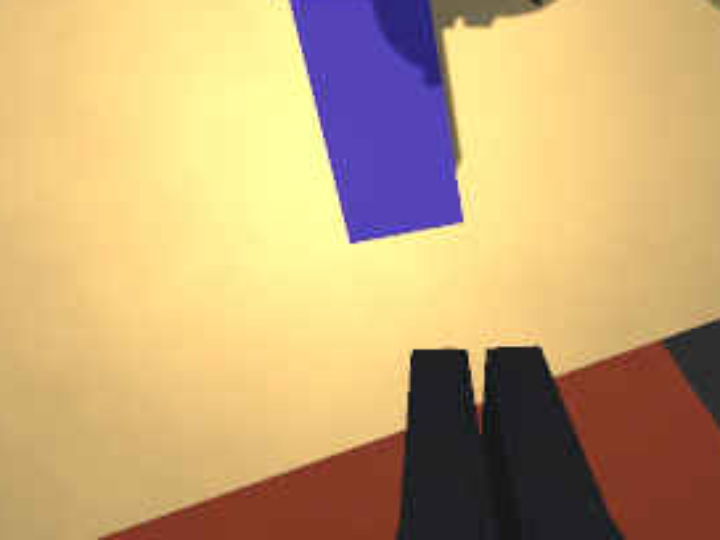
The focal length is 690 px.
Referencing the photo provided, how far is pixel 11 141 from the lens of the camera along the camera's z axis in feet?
0.770

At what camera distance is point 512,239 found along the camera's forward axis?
0.246m

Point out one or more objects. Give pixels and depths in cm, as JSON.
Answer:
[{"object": "block", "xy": [379, 93], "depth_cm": 19.0}]

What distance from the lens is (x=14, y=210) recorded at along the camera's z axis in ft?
0.806

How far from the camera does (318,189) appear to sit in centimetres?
23.9

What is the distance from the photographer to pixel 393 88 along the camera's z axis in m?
0.189

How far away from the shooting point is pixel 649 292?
25.5 centimetres

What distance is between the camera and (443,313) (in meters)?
0.261
